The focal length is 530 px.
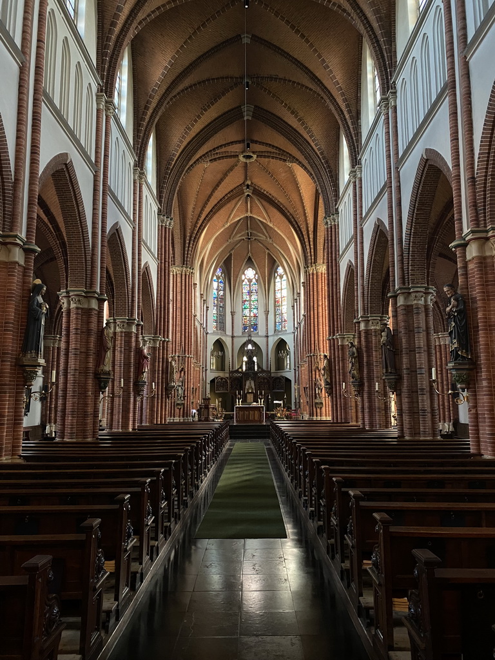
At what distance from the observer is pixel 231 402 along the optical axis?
51.4 meters

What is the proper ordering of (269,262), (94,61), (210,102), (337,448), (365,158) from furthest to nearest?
(269,262)
(210,102)
(365,158)
(94,61)
(337,448)

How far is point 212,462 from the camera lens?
17141 millimetres

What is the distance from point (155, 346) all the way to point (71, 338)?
1045 centimetres

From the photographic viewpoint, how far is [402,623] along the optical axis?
4.60 metres

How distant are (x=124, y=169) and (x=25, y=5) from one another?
9.40m

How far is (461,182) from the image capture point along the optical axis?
11.1 m

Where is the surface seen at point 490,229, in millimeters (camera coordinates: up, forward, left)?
(1959, 10242, -4726)

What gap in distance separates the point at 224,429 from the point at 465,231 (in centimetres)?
1779

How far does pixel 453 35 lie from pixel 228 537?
11230 millimetres

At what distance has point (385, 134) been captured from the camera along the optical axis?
55.5 ft

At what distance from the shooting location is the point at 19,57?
34.9ft

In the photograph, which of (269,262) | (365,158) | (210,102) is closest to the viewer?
(365,158)

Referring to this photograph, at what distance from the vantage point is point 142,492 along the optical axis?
5.84 meters

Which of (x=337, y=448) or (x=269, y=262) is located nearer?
(x=337, y=448)

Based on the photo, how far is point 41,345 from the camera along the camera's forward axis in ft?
34.2

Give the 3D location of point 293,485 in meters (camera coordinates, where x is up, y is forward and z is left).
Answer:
(-3.64, 12.34, -1.08)

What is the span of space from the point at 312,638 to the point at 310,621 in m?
0.36

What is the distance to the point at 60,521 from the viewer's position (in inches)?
185

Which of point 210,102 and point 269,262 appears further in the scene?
point 269,262

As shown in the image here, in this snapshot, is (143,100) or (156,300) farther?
(156,300)

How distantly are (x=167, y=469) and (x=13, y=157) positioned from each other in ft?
23.2

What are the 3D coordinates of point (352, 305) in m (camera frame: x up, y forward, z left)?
(1.22, 25.95, -5.19)
